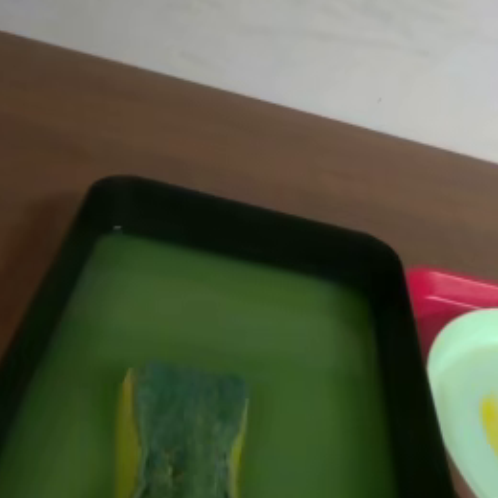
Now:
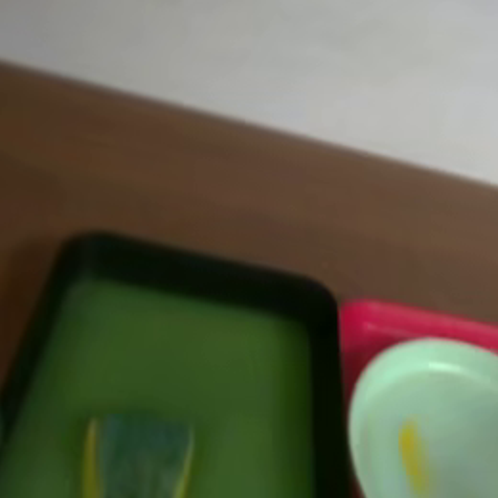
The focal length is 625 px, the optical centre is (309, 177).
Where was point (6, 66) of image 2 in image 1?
[26, 38]
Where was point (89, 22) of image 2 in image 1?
out of view
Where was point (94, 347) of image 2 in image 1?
[127, 300]
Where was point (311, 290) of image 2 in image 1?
[374, 248]
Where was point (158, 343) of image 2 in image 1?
[198, 300]
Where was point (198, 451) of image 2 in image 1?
[252, 414]
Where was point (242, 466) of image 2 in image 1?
[305, 433]
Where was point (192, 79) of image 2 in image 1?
[222, 55]
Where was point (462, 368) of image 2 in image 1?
out of view
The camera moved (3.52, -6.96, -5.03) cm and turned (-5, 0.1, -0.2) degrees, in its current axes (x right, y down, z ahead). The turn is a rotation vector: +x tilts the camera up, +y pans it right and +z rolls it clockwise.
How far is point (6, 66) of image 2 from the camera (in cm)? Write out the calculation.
In image 1: (26, 38)
Lens distortion: small
Corrected for the turn = (26, 38) rotated by (5, -0.1, 0.2) degrees = (19, -22)
Shift in y = -22 - 66 = -88 px
Pixels from centre = -22 - 177 = -199 px
Depth = (focal length · move down - pixels from centre · move ahead) / shift = (625 · (-6.96) - (-199) · (-5.03)) / (-88) = (-4350 - 1000.97) / (-88) = -5350.97 / (-88) = 60.8 cm
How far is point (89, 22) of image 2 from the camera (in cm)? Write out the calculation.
In image 1: out of view, so can't triangulate
Depth by eye ≈ 60.0 cm
